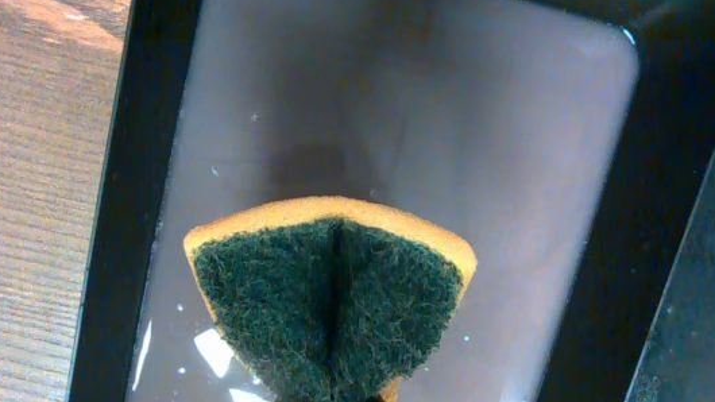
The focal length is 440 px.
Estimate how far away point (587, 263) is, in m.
0.182
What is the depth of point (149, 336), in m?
0.179
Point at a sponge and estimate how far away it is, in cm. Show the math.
Position in the image: (333, 277)
Edge pixels: (247, 366), (469, 247)
Apparent size = sqrt((469 - 247)^2 + (366 - 247)^2) = 252 px
True size: about 5.0 cm
Depth = focal length * true size / apparent size = 440 * 5.0 / 252 = 8.7 cm
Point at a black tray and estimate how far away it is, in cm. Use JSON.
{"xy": [687, 27], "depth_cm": 15.2}
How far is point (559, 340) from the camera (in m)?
0.189
